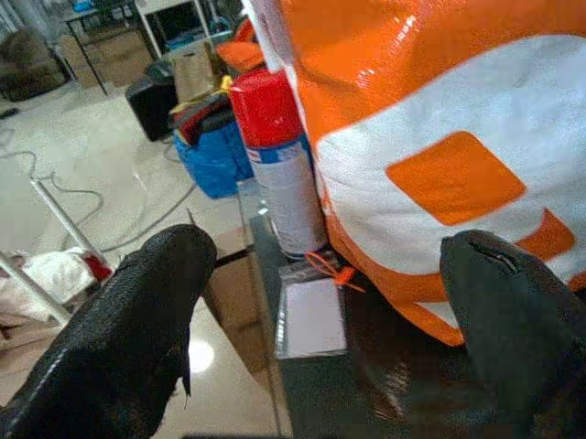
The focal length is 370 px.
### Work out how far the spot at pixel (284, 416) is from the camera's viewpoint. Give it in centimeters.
28.9 centimeters

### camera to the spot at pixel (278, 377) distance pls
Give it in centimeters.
31.0 centimeters

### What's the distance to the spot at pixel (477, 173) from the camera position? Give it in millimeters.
206 millimeters

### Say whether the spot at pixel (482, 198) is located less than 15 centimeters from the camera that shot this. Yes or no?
no

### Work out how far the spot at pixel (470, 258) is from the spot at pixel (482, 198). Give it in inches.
5.7 inches

